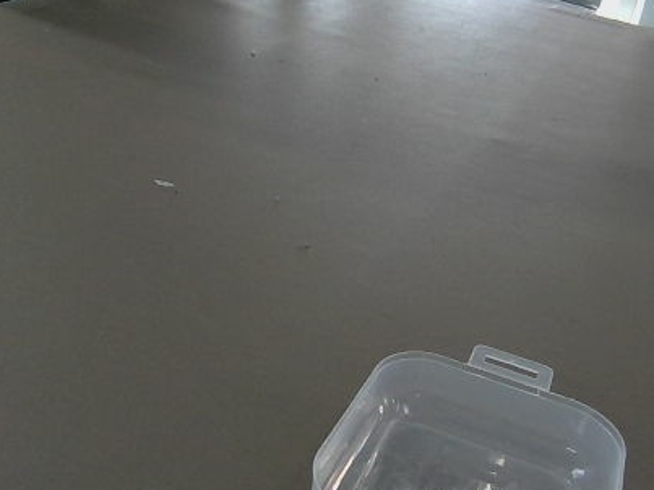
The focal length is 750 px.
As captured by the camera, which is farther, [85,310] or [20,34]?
[20,34]

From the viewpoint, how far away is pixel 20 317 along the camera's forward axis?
0.35 meters

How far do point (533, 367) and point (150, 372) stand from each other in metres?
0.16

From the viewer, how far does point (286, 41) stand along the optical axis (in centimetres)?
75.8

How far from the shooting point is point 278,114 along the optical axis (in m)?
0.59

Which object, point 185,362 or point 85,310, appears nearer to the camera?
point 185,362

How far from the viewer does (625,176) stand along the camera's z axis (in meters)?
0.57

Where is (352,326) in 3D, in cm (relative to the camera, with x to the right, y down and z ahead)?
(1.3, 4.0, 37.2)

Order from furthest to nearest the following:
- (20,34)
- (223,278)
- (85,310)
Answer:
(20,34), (223,278), (85,310)

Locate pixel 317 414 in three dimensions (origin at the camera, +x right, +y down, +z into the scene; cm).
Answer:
(-0.4, 7.1, 31.8)

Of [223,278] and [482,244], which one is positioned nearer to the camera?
[223,278]

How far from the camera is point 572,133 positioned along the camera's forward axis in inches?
24.88

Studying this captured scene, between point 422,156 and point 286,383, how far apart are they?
0.893 feet

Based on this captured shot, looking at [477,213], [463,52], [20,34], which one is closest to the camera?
[477,213]

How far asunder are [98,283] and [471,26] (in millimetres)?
645

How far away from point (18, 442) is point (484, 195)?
331 mm

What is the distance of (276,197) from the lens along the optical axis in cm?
47.9

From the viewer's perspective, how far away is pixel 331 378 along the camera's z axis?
0.34 metres

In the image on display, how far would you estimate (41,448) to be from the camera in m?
0.29

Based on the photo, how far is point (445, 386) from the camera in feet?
1.02

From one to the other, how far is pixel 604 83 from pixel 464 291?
46.0 cm

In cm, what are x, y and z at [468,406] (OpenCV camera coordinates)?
(5.8, 6.7, 30.8)

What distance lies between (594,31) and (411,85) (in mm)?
399
